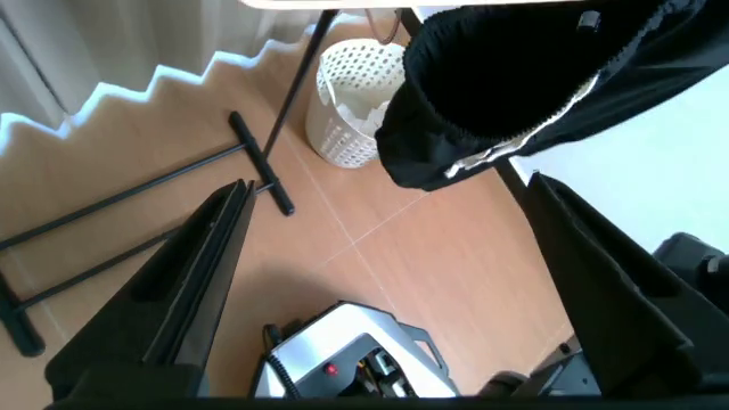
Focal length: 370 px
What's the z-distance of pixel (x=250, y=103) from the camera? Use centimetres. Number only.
140.2
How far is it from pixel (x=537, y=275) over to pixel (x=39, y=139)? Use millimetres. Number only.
1910
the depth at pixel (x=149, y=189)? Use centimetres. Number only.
117.0
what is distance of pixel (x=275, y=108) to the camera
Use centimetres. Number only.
143.8
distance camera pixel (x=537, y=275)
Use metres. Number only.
1.674
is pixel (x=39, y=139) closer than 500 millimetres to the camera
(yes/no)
no
